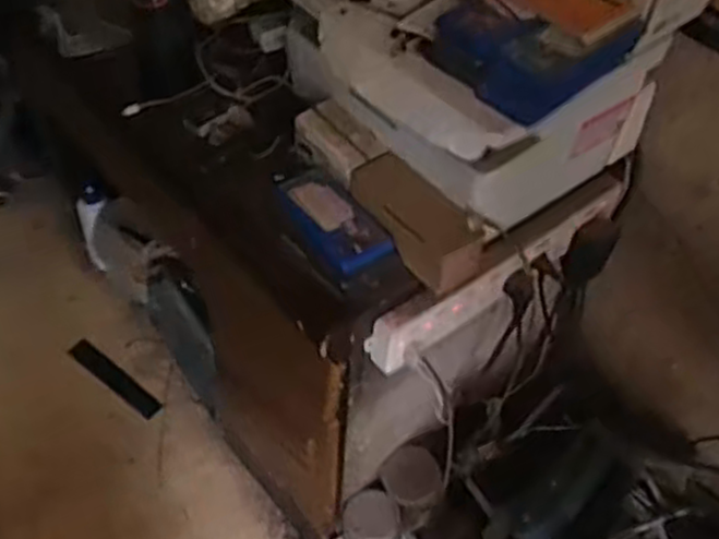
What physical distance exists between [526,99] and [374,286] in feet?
0.80

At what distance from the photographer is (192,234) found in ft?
3.61

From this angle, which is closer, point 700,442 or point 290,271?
point 290,271

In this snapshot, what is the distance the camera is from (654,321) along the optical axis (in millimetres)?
1153

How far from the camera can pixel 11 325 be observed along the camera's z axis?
1630 millimetres

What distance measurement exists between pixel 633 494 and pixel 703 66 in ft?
1.91

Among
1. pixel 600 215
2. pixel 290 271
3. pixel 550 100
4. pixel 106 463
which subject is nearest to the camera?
pixel 550 100

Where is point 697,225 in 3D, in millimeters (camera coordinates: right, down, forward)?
(399, -52, 1029)

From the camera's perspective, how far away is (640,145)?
3.409 ft

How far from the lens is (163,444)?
1478 mm

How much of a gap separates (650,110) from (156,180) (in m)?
0.61

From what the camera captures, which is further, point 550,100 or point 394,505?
point 394,505

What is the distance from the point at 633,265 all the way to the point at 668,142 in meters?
0.19

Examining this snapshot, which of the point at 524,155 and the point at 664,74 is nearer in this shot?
the point at 524,155

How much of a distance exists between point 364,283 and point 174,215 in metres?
0.36

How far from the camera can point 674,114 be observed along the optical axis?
980mm

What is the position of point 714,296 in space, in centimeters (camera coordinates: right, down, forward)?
(42.7, 3.3, 105.1)

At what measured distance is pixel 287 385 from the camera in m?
1.07

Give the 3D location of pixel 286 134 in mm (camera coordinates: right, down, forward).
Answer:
(-90, -164, 1015)

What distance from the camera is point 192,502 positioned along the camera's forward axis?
1.41m

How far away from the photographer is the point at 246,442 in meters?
1.39

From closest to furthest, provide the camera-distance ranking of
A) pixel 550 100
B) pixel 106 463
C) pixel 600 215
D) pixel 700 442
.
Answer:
1. pixel 550 100
2. pixel 600 215
3. pixel 700 442
4. pixel 106 463

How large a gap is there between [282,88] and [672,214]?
50.0 cm
